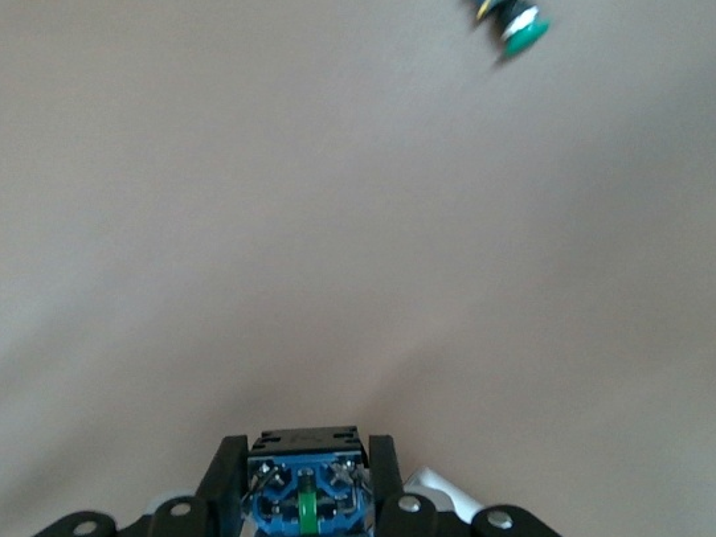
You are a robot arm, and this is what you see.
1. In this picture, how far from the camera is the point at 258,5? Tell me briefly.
0.431 metres.
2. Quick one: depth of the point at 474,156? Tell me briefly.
Estimated at 0.450 metres.
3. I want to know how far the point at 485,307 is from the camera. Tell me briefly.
Around 0.472 metres.
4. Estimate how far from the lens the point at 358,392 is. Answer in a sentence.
The camera is 0.487 metres from the point at 358,392.
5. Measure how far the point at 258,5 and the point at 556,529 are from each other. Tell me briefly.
About 0.563 metres.
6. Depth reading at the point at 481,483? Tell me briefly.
About 0.500 metres.
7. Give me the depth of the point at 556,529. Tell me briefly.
Somewhere near 0.507 metres.
